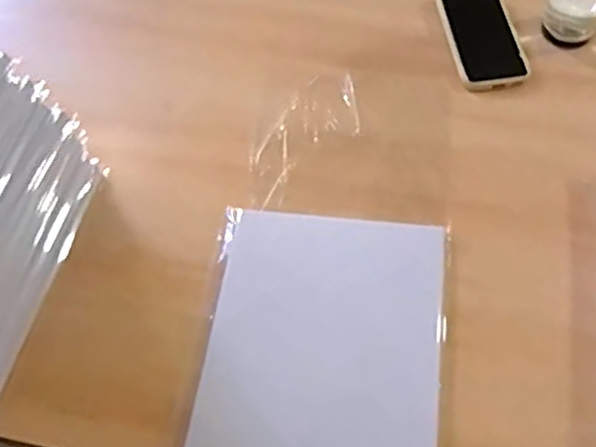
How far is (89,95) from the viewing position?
78.1 cm

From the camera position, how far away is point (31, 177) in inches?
24.18

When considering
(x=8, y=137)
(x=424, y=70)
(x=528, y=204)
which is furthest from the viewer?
(x=424, y=70)

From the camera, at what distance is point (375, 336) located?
1.956 feet

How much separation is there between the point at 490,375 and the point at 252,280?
23.7cm

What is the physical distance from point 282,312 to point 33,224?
243 millimetres

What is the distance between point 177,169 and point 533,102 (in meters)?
0.411

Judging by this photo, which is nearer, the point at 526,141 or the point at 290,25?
the point at 526,141

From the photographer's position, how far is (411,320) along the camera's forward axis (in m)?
0.597

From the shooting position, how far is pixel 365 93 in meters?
0.751

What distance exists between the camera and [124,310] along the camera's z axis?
0.638 metres

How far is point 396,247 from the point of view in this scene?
2.073 feet

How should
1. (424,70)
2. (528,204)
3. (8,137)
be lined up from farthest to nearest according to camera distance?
(424,70) > (528,204) > (8,137)

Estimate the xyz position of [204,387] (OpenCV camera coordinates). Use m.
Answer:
(-0.080, 0.143, 0.590)

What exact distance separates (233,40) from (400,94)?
0.234 meters

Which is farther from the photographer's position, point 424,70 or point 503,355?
point 424,70

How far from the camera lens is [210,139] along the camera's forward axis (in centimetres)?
74.8

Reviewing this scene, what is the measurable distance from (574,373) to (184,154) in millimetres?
463

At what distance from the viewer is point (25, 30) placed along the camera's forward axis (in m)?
0.847

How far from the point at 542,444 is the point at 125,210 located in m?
0.460

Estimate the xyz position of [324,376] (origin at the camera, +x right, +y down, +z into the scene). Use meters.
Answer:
(0.025, 0.137, 0.588)

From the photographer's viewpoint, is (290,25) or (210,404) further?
(290,25)

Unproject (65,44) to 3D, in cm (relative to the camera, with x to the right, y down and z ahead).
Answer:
(-28.8, -22.5, 84.0)
